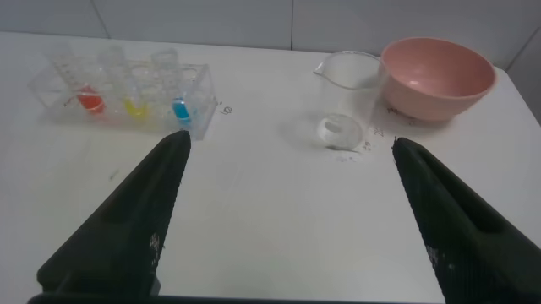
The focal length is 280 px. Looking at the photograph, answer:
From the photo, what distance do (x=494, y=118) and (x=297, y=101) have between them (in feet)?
0.99

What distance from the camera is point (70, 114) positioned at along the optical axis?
44.7cm

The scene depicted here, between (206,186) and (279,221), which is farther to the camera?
(206,186)

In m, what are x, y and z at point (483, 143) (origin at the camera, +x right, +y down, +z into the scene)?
(0.304, -0.017, 0.383)

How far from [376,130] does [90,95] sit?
1.394 ft

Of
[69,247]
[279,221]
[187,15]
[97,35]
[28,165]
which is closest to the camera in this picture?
[69,247]

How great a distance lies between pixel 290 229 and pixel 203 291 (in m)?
0.11

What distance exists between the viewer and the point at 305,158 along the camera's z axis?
14.69 inches

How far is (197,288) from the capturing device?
274 mm

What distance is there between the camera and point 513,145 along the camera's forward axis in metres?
0.38

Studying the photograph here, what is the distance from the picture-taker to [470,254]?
7.3 cm

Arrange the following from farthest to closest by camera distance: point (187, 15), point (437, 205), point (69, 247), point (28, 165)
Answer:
point (187, 15) → point (28, 165) → point (437, 205) → point (69, 247)

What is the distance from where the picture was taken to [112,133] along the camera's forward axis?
416 mm

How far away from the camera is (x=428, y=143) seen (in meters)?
0.38

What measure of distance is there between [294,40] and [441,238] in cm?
51.0

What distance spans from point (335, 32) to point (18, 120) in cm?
56.3

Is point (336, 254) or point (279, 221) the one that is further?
point (279, 221)

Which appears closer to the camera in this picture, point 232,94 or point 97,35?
point 232,94

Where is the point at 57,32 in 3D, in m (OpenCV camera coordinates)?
(-0.468, -0.272, 0.603)

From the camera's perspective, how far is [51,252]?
302 mm

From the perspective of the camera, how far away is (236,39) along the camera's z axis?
21.64 inches

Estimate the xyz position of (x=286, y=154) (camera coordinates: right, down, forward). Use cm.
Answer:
(2.4, -0.1, 37.9)

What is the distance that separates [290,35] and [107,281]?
0.54 metres
